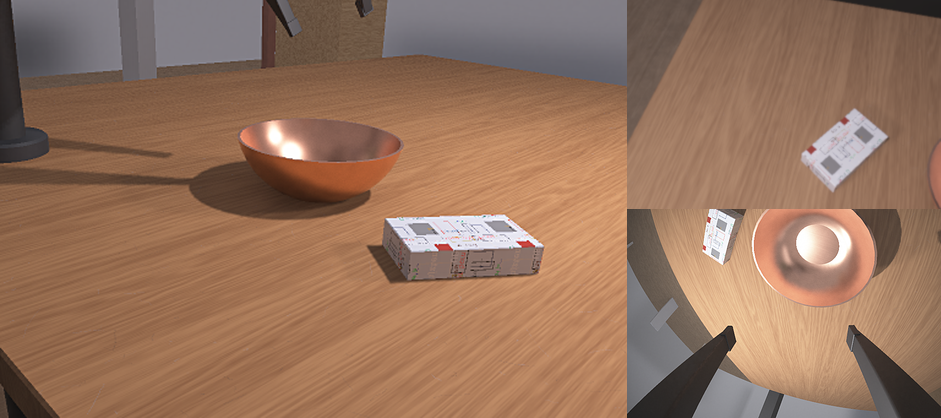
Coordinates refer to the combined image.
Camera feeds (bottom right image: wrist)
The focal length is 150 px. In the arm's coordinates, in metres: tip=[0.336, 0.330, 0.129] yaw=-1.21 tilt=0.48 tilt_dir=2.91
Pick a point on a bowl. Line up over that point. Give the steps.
Bowl: at (814, 254)
Going straight down, the gripper lands at: (823, 254)
Error right in the picture ~ -0.013 m
Error up in the picture ~ -0.003 m
Picture right, in the arm's axes = (cos(yaw), sin(yaw)) = (cos(-1.21), sin(-1.21)) = (0.353, -0.936)
Picture up, in the arm's axes = (-sin(yaw), cos(yaw)) = (0.936, 0.353)
Move = error right * picture right + error up * picture up = -0.013 * (0.353, -0.936) + (-0.003) * (0.936, 0.353) = (-0.007, 0.011) m
Target = tip + move = (0.336, 0.330) + (-0.007, 0.011) = (0.329, 0.341) m
Length of the move = sqrt((-0.007)**2 + 0.011**2) = 0.013 m
Already lined up (within 0.02 m)? 0.013 < 0.02, so yes
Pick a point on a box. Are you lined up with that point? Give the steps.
Box: at (721, 234)
Going straight down, the gripper lands at: (823, 254)
Error right in the picture ~ -0.180 m
Error up in the picture ~ 0.040 m
Picture right, in the arm's axes = (cos(yaw), sin(yaw)) = (cos(-1.21), sin(-1.21)) = (0.353, -0.936)
Picture up, in the arm's axes = (-sin(yaw), cos(yaw)) = (0.936, 0.353)
Move = error right * picture right + error up * picture up = -0.180 * (0.353, -0.936) + 0.040 * (0.936, 0.353) = (-0.026, 0.183) m
Target = tip + move = (0.336, 0.330) + (-0.026, 0.183) = (0.310, 0.513) m
Length of the move = sqrt((-0.026)**2 + 0.183**2) = 0.185 m
Lined up (within 0.02 m)? 0.185 >= 0.02, so no
